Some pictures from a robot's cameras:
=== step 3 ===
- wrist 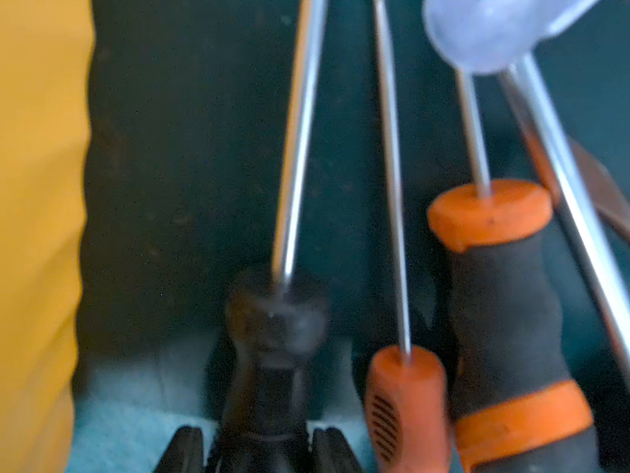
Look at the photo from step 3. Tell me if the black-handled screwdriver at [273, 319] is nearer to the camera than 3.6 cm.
No.
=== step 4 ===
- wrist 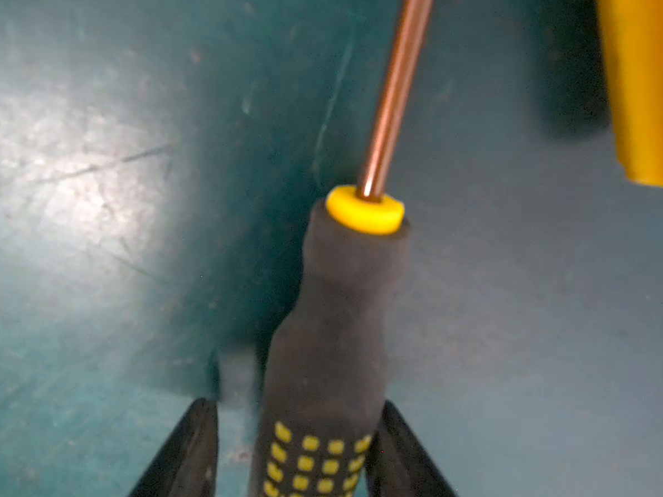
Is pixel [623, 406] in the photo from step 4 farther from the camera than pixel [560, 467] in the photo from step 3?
Yes.
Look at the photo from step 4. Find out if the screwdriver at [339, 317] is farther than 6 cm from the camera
Yes.
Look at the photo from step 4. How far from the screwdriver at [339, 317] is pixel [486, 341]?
About 5.7 cm.
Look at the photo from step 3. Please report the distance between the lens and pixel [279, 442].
About 8.1 cm.
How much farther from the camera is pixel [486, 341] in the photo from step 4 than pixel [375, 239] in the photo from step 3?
2.2 cm.
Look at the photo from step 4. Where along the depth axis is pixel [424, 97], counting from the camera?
About 7.9 cm.
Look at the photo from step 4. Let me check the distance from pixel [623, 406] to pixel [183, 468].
About 14.4 cm.
